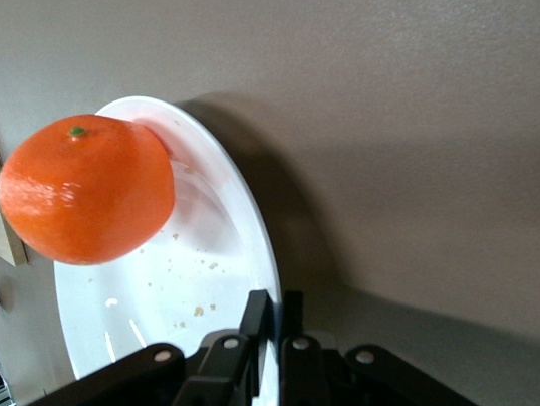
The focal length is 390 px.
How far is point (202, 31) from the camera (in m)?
0.197
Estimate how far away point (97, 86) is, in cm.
28.9
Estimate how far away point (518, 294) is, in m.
0.123
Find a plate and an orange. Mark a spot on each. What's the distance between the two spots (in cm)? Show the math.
Plate: pixel (161, 318), depth ≈ 24.1 cm
Orange: pixel (85, 189), depth ≈ 15.2 cm
Gap across the image ≈ 8.4 cm
Depth gap = 24.1 − 15.2 = 8.9 cm
Straight-line distance = √(gap across the image² + depth gap²) = √(8.4² + 8.9²) = 12.2 cm
